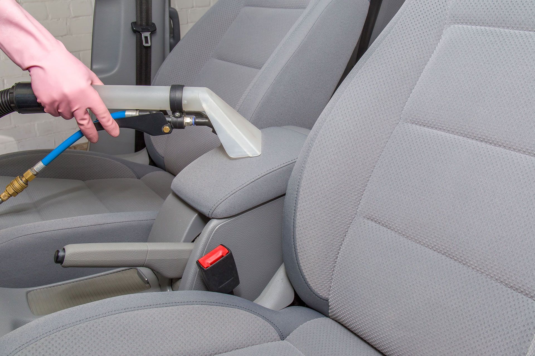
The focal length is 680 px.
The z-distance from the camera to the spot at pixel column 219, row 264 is 106 cm.
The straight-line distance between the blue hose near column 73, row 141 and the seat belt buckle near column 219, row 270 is 37 cm.
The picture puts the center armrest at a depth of 111 cm.
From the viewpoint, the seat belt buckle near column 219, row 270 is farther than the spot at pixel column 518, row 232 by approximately 17 cm.
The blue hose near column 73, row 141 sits 120 cm from the camera.
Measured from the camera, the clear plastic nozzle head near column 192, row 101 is 114 cm away.
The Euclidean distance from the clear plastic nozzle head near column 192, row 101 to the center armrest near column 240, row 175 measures 15 cm.
